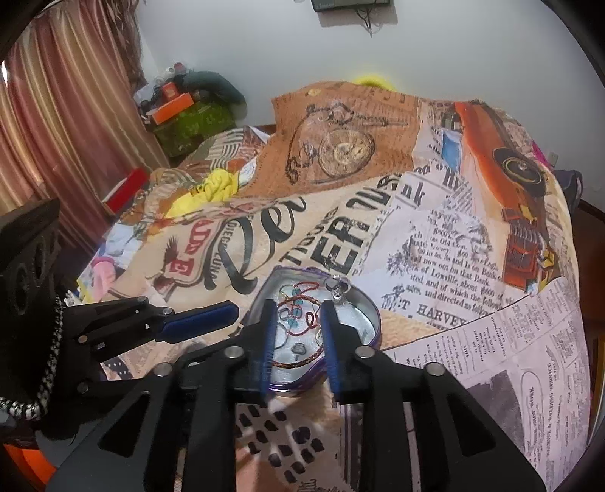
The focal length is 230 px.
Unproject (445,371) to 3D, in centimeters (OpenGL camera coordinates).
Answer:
(5.2, -4.2, -6.1)

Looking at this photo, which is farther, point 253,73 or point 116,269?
point 253,73

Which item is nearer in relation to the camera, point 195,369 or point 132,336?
point 195,369

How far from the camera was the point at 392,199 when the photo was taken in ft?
0.878

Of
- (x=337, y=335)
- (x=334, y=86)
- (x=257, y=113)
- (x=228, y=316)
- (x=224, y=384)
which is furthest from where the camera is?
(x=257, y=113)

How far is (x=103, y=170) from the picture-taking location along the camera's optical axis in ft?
4.050

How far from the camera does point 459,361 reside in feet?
0.441

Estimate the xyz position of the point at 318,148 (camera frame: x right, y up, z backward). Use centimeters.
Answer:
(5.3, 23.0, -49.3)

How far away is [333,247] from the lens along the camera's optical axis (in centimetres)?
23.8

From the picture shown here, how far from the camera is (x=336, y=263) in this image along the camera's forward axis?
23.3cm

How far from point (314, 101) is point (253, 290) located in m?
0.500

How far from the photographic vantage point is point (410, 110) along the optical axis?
50.5 centimetres

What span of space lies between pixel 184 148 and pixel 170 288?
151.7cm

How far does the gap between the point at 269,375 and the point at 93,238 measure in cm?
185.6

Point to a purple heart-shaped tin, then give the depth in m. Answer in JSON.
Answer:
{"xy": [369, 314], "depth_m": 0.161}

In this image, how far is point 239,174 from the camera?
659mm

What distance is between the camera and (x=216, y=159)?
92.0cm

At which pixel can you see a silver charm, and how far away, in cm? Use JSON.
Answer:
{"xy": [337, 290], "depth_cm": 18.2}

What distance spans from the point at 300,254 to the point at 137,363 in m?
0.220

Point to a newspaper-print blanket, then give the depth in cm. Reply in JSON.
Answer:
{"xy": [435, 235], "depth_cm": 21.6}
